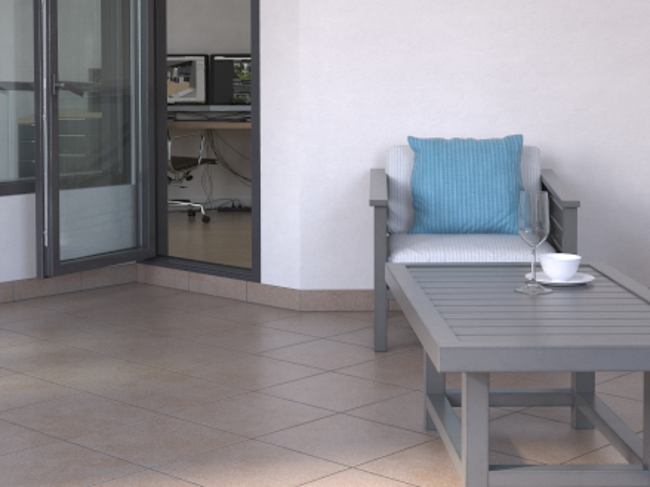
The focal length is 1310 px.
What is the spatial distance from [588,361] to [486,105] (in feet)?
9.63

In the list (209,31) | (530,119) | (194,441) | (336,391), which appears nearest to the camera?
(194,441)

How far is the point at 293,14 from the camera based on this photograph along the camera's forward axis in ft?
19.1

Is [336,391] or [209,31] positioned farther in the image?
[209,31]

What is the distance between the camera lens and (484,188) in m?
5.43

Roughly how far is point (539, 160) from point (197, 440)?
7.67 feet

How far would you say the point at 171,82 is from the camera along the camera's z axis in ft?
34.3

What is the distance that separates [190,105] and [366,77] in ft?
15.8

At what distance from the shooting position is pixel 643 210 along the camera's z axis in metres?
5.99

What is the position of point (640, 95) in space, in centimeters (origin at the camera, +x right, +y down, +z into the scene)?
(141, -67, 591)

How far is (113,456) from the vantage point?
3.82 meters

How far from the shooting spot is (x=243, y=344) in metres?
5.30

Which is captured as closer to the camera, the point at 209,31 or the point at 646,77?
the point at 646,77

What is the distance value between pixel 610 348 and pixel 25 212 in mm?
3743

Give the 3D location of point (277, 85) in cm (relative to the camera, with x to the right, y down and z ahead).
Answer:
(-21, -72, 593)

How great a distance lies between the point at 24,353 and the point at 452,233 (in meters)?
1.79

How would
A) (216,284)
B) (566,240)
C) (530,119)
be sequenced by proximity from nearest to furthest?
(566,240)
(530,119)
(216,284)

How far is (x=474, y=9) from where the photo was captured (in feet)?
19.1

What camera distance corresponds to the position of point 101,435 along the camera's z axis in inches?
158

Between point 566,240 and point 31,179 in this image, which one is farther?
point 31,179

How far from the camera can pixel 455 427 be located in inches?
147

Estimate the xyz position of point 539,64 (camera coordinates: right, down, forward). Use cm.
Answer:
(96, -80, 588)

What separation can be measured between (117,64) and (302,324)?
1.65 meters
